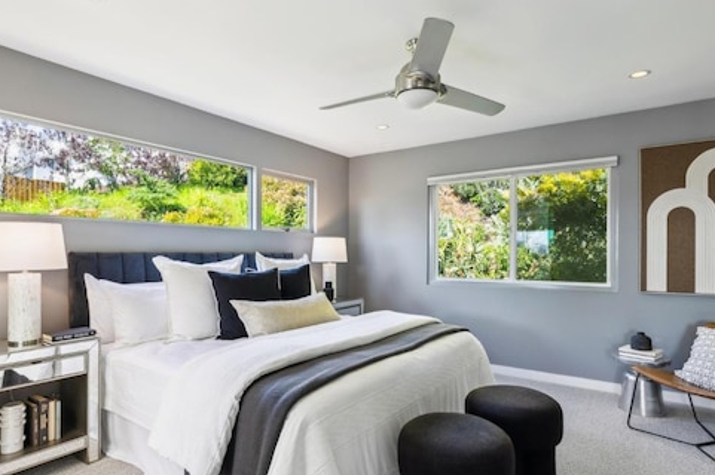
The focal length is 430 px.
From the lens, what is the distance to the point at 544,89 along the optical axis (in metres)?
3.46

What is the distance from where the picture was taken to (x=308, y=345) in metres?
2.37

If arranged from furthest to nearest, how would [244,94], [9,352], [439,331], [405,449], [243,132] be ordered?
[243,132] → [244,94] → [439,331] → [9,352] → [405,449]

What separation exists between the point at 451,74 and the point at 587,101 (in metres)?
1.37

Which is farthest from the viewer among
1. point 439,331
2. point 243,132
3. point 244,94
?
point 243,132

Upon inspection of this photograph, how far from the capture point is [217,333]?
115 inches

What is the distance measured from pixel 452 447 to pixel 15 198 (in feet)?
10.2

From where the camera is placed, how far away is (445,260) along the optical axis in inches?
197

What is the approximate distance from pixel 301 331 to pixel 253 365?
85 centimetres

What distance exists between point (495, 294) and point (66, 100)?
4144 mm

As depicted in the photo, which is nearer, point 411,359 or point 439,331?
point 411,359

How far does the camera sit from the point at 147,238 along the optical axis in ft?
11.4

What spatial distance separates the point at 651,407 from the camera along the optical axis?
3305 mm

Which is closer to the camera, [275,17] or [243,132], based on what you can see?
[275,17]

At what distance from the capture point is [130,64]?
9.98 feet

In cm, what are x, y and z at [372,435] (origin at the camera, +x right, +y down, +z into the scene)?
(7, 91, 190)

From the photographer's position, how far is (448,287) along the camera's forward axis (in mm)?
4902

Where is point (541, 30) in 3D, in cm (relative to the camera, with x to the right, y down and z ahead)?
(107, -119, 256)

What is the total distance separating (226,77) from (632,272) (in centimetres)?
383

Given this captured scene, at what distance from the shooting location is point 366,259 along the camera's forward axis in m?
5.52

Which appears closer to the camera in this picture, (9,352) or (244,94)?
(9,352)

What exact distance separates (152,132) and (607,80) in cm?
357

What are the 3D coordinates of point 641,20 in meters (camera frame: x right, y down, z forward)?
(1.57, -1.19, 2.44)
